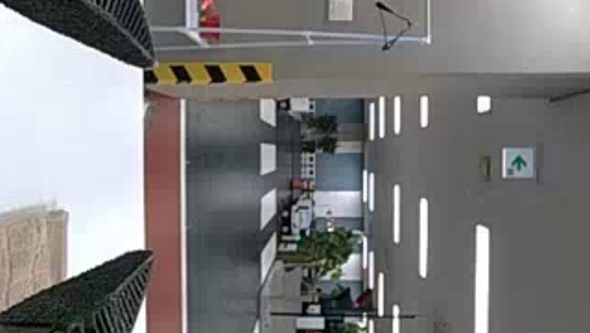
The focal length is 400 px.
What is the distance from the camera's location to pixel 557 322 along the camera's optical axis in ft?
8.85

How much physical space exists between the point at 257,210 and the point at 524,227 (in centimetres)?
402.3

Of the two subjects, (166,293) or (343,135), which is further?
(343,135)

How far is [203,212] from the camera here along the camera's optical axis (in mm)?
3686

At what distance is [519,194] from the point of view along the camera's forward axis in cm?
324.9

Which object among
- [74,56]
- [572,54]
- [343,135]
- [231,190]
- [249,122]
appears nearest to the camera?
[74,56]

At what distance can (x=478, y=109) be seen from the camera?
13.275 feet

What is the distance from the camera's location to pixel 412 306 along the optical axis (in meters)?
7.17

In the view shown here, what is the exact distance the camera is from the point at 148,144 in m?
2.55

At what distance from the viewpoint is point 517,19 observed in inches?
77.57

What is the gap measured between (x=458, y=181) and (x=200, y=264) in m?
3.13

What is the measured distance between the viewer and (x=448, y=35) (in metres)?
2.00

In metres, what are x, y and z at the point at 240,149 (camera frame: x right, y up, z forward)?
(-0.702, 0.218, 5.237)

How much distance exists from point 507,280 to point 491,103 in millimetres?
1645

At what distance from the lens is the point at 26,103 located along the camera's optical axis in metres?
0.40

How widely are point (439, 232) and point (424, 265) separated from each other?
0.95 m

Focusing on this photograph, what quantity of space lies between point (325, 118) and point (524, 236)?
7930mm

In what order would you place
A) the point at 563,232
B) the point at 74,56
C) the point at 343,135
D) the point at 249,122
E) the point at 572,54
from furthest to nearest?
1. the point at 343,135
2. the point at 249,122
3. the point at 563,232
4. the point at 572,54
5. the point at 74,56

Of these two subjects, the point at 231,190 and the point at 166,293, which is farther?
the point at 231,190

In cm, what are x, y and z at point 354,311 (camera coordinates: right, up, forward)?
(100.0, -241.7, 663.4)

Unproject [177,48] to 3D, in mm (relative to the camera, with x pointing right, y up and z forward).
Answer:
(-609, 617, 2088)

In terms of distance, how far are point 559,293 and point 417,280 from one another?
4229 mm

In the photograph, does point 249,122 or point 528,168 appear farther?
point 249,122
